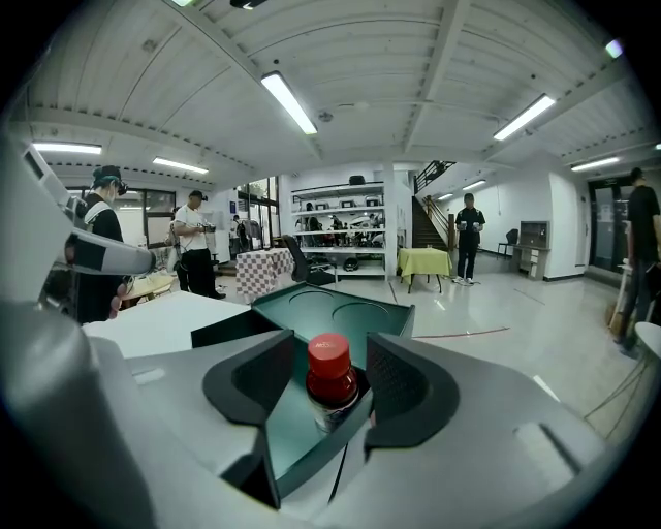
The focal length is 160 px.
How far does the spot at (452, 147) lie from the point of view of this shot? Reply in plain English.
Roughly 2.47 meters from the viewpoint.
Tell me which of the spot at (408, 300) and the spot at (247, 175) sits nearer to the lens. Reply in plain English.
The spot at (408, 300), I think.
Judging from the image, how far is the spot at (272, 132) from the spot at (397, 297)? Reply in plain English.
They're about 3.58 meters apart.
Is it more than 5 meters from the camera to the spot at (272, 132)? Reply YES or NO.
NO
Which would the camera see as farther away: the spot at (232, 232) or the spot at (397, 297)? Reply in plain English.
That's the spot at (232, 232).
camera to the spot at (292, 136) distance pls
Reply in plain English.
That's 2.53 meters.
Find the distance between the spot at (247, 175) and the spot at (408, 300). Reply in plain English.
Straight line: 4.96 meters.
